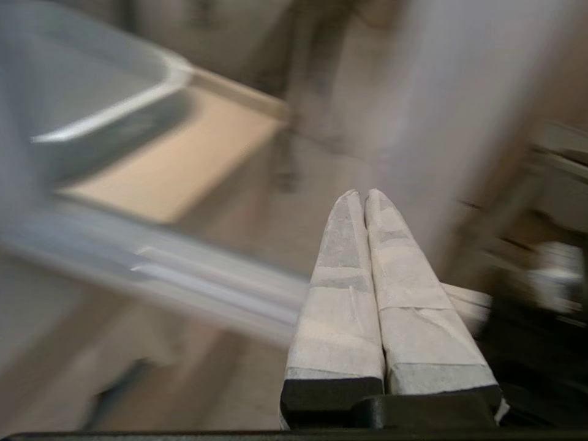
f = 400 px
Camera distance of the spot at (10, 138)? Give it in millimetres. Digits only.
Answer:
332
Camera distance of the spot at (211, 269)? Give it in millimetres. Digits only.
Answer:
370
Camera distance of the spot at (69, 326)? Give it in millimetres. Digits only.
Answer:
423
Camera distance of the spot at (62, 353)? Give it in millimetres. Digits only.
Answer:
434
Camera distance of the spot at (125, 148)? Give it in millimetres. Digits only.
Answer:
585
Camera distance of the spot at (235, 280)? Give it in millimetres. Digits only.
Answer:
369
